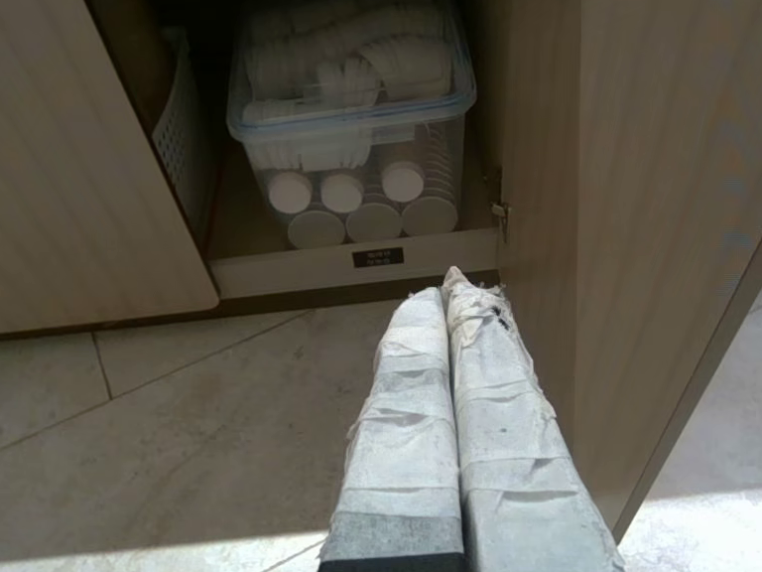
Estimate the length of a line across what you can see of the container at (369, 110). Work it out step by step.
Actual size ≈ 29.2 cm
Endpoints: (228, 126), (474, 99)
Size in pixels = √((474 − 228)² + (126 − 99)²) = 247 px
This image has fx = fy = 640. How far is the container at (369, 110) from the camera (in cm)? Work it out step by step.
Distance from the camera = focal length × actual size ÷ size in pixels = 640 × 29.2 ÷ 247 = 75.7 cm
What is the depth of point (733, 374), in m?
0.833
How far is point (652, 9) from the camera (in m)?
0.363
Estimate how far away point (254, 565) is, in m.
0.736
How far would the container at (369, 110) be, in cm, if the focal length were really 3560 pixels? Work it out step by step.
Distance from the camera = focal length × actual size ÷ size in pixels = 3560 × 29.2 ÷ 247 = 420.9 cm
